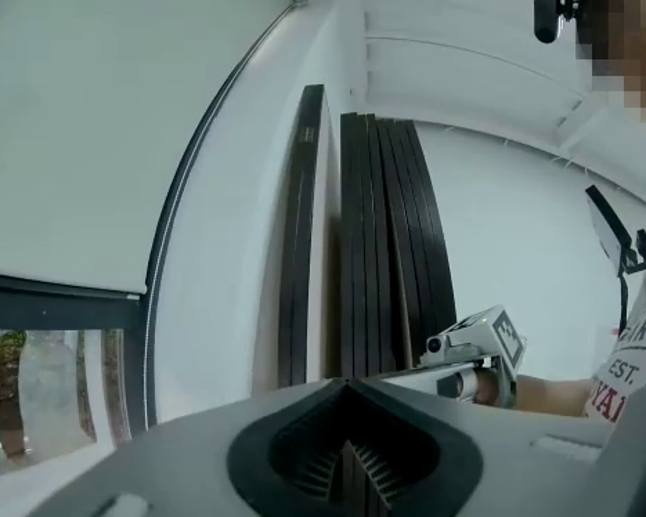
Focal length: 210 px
(1) How long would a straight line from pixel (497, 296) to pixel (455, 191) be in mm? Return JSON.
Solution: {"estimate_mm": 814}
(2) Depth reading at pixel (455, 191) in mm? Return JSON.
Solution: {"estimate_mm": 1353}
(3) What's the camera depth reading for pixel (296, 342) in mm? Return JSON.
Solution: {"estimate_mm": 389}
